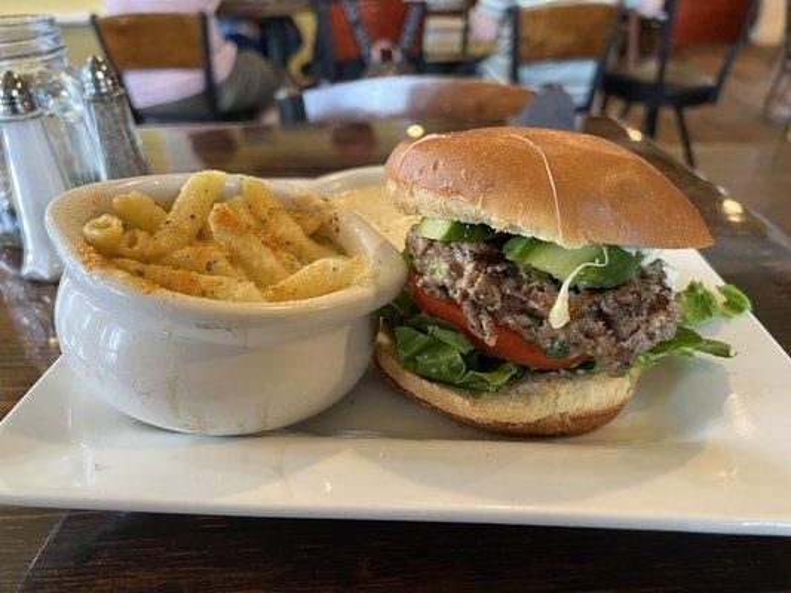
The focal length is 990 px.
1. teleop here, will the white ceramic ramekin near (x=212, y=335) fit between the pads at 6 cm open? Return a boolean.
False
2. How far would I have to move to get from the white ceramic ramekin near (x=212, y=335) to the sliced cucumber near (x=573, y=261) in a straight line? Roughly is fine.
Approximately 13 cm
